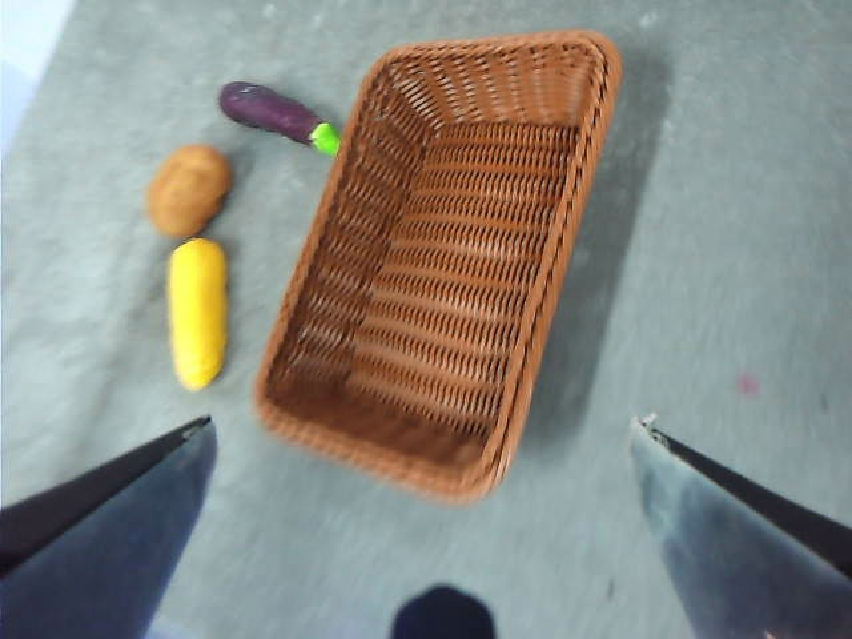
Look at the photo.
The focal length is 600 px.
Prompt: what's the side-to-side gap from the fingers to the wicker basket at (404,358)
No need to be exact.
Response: Left: 22 millimeters.

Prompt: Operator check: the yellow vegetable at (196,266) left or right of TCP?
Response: Left.

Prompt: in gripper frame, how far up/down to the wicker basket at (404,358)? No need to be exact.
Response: Down: 107 millimeters.

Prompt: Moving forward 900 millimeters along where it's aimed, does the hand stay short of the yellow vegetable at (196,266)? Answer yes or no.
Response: No.

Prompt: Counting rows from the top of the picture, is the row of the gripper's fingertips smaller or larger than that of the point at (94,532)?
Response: Smaller.

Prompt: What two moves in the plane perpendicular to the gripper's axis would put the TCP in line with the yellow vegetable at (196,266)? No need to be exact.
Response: Left: 200 millimeters and down: 71 millimeters.

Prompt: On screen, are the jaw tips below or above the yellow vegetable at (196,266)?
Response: Below.

